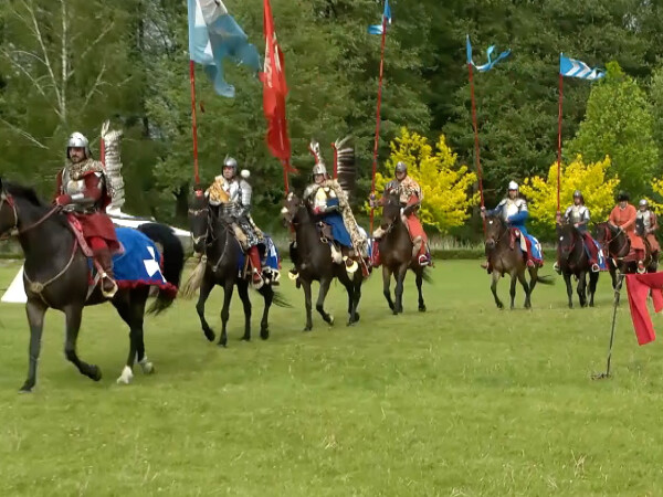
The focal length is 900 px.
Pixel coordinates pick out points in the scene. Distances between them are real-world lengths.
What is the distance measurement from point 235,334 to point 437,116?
43.1 metres

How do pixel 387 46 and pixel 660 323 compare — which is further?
pixel 387 46

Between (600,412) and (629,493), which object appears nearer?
(629,493)

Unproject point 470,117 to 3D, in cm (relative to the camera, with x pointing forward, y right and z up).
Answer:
(5252, 806, 762)

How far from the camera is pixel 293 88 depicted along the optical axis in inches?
1636

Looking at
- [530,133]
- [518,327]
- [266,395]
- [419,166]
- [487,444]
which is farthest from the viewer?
[530,133]

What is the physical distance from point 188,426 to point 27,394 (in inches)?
92.9

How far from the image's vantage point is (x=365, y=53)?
49025 mm

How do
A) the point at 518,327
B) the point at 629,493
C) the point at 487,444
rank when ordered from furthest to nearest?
the point at 518,327, the point at 487,444, the point at 629,493

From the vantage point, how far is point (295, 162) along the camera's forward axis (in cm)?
4288

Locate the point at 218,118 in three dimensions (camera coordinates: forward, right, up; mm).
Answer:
(42168, -5330, 6106)

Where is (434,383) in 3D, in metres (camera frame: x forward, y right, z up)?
(9.78, 1.12, -1.47)

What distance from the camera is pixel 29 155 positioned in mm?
41649

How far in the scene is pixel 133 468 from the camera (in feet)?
21.6

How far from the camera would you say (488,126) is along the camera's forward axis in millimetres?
52385

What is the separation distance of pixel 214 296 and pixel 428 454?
16.2 m

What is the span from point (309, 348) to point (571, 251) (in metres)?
8.81

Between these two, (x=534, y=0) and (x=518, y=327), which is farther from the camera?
(x=534, y=0)

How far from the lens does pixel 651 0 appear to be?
191ft

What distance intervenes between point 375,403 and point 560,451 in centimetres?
225

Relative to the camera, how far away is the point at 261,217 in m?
46.6

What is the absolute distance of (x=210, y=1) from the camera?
1487 cm

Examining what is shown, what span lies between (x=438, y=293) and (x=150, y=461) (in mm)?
17833
